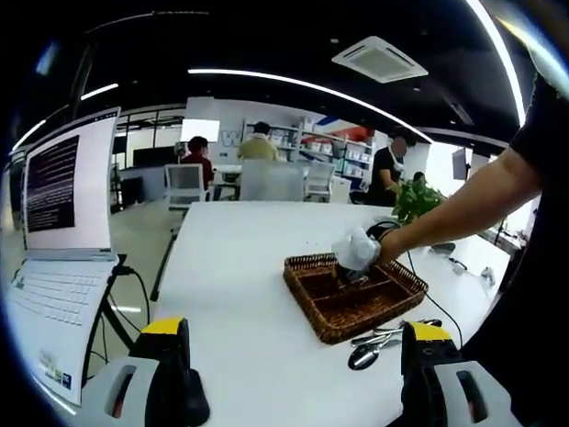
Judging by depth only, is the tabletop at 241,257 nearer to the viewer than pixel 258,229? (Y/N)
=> Y
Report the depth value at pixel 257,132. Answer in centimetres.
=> 236.3 cm
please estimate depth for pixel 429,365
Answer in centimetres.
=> 4.2 cm
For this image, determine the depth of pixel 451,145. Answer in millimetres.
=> 3537 mm
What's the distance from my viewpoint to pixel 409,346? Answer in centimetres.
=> 6.4 cm
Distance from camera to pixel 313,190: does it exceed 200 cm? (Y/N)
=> Y
